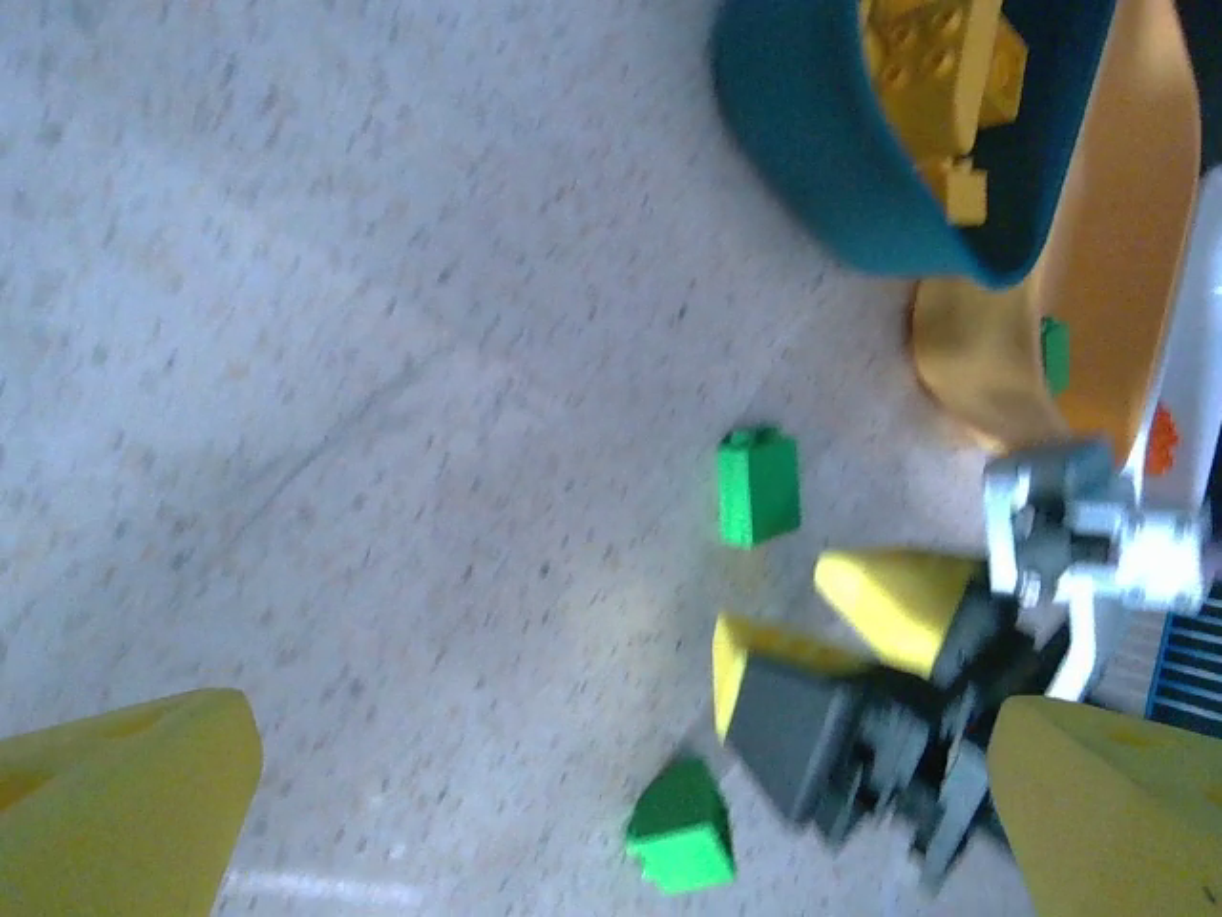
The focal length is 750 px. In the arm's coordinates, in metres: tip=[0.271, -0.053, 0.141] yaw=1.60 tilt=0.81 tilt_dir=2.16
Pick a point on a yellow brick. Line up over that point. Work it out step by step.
Yellow brick: pixel (1003, 90)
Where the gripper would land: (291, 561)
Gap right in the image ≈ 0.285 m
Gap up in the image ≈ 0.176 m
Image right, in the arm's axes = (cos(yaw), sin(yaw)) = (cos(1.60), sin(1.60)) = (-0.029, 1.000)
Image up, in the arm's axes = (-sin(yaw), cos(yaw)) = (-1.000, -0.029)
Move = gap right · image right + gap up · image up = 0.285 · (-0.029, 1.000) + 0.176 · (-1.000, -0.029) = (-0.184, 0.280) m
Goal = tip + move = (0.271, -0.053) + (-0.184, 0.280) = (0.087, 0.227) m
Length of the move = √((-0.184)² + 0.280²) = 0.335 m
Lined up before the move (within 0.02 m)? 0.335 ≥ 0.02, so no
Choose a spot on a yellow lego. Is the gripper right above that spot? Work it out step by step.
Yellow lego: pixel (961, 186)
Where the gripper would land: (291, 561)
Gap right in the image ≈ 0.242 m
Gap up in the image ≈ 0.127 m
Image right, in the arm's axes = (cos(yaw), sin(yaw)) = (cos(1.60), sin(1.60)) = (-0.029, 1.000)
Image up, in the arm's axes = (-sin(yaw), cos(yaw)) = (-1.000, -0.029)
Move = gap right · image right + gap up · image up = 0.242 · (-0.029, 1.000) + 0.127 · (-1.000, -0.029) = (-0.134, 0.238) m
Goal = tip + move = (0.271, -0.053) + (-0.134, 0.238) = (0.137, 0.185) m
Length of the move = √((-0.134)² + 0.238²) = 0.273 m
Lined up (within 0.02 m)? 0.273 ≥ 0.02, so no
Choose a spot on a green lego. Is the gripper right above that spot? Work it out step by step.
Green lego: pixel (757, 459)
Where the gripper would land: (291, 561)
Gap right in the image ≈ 0.164 m
Gap up in the image ≈ 0.019 m
Image right, in the arm's axes = (cos(yaw), sin(yaw)) = (cos(1.60), sin(1.60)) = (-0.029, 1.000)
Image up, in the arm's axes = (-sin(yaw), cos(yaw)) = (-1.000, -0.029)
Move = gap right · image right + gap up · image up = 0.164 · (-0.029, 1.000) + 0.019 · (-1.000, -0.029) = (-0.024, 0.163) m
Goal = tip + move = (0.271, -0.053) + (-0.024, 0.163) = (0.247, 0.110) m
Length of the move = √((-0.024)² + 0.163²) = 0.165 m
Lined up (within 0.02 m)? 0.165 ≥ 0.02, so no
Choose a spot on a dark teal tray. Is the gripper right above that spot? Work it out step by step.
Dark teal tray: pixel (799, 106)
Where the gripper would land: (291, 561)
Gap right in the image ≈ 0.148 m
Gap up in the image ≈ 0.137 m
Image right, in the arm's axes = (cos(yaw), sin(yaw)) = (cos(1.60), sin(1.60)) = (-0.029, 1.000)
Image up, in the arm's axes = (-sin(yaw), cos(yaw)) = (-1.000, -0.029)
Move = gap right · image right + gap up · image up = 0.148 · (-0.029, 1.000) + 0.137 · (-1.000, -0.029) = (-0.141, 0.144) m
Goal = tip + move = (0.271, -0.053) + (-0.141, 0.144) = (0.130, 0.091) m
Length of the move = √((-0.141)² + 0.144²) = 0.202 m
Lined up (within 0.02 m)? 0.202 ≥ 0.02, so no
